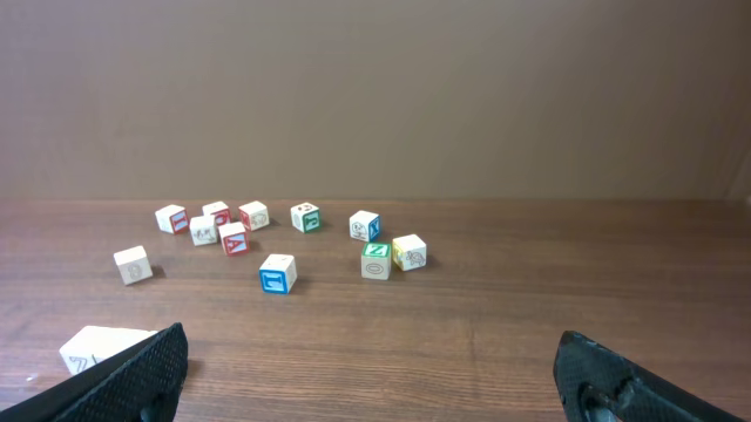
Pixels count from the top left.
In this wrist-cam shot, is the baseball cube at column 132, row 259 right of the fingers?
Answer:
no
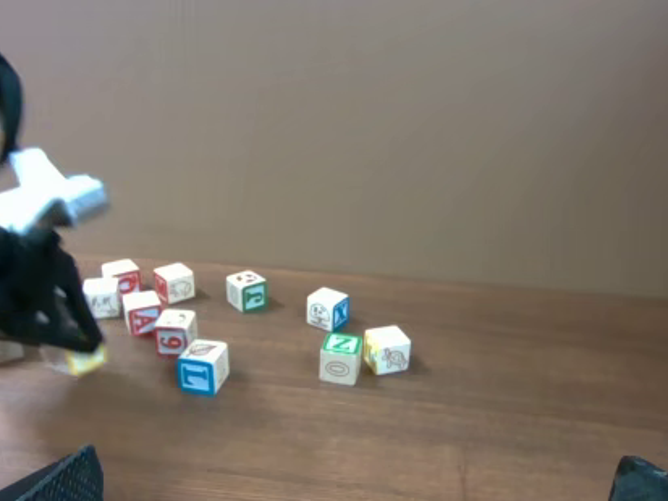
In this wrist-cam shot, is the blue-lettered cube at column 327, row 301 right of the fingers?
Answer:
no
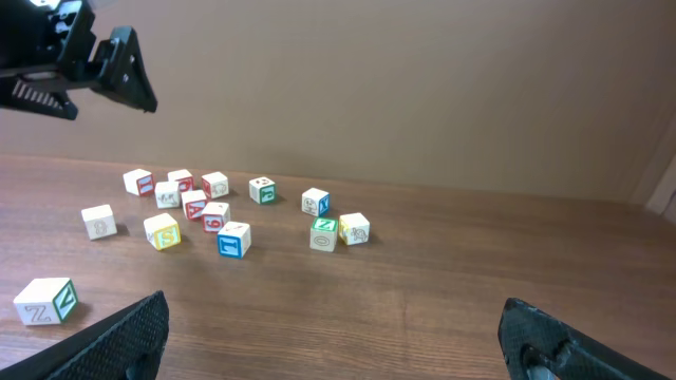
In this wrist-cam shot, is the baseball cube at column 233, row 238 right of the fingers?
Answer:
no
